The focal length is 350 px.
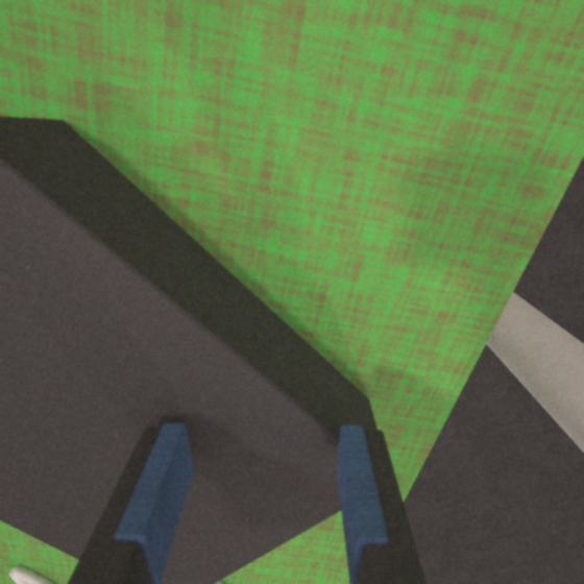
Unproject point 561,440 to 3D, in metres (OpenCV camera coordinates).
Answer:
(0.816, 0.450, 1.056)

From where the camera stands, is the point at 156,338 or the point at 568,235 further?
the point at 568,235

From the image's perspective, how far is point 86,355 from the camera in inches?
4.52

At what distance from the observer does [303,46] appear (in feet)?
0.393

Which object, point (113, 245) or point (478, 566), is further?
point (478, 566)

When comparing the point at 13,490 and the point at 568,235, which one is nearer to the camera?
the point at 13,490

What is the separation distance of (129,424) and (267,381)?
0.180 ft

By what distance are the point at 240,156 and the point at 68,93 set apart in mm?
65

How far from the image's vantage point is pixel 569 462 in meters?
1.094

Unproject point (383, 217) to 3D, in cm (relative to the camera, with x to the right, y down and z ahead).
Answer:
(3.8, -3.1, 14.4)

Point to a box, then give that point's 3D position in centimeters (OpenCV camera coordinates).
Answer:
(143, 357), at (-4.9, 2.1, 11.5)

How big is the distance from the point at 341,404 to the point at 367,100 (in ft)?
0.396

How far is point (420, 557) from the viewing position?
1310mm

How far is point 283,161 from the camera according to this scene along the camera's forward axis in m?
0.135

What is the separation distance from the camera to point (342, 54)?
12.1cm

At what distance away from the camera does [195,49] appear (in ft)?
0.395

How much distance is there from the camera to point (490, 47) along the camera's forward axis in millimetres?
119

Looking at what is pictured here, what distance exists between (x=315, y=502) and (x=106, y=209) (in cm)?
13.7
